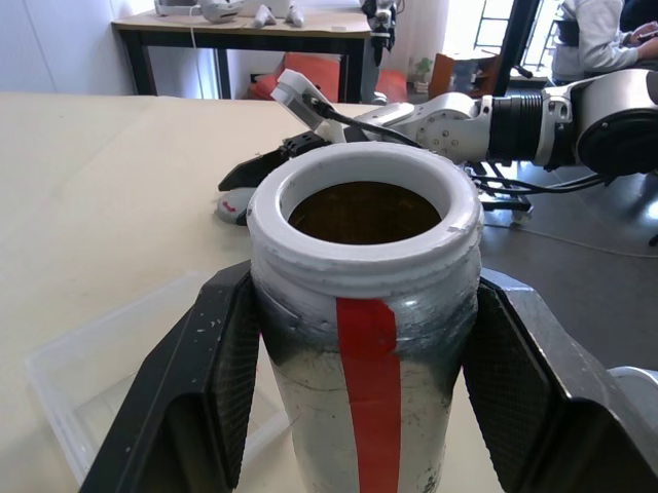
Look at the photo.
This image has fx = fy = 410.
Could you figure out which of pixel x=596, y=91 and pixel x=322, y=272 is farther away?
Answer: Pixel x=596, y=91
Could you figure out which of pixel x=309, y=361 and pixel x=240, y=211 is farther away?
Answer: Pixel x=240, y=211
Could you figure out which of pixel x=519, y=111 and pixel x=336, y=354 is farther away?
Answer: Pixel x=519, y=111
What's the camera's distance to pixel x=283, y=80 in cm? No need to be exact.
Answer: 32 cm
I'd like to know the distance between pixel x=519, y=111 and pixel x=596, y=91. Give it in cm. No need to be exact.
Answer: 6 cm
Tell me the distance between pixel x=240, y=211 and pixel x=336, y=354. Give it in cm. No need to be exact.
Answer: 31 cm
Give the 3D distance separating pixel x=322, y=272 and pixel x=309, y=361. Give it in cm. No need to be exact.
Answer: 2 cm
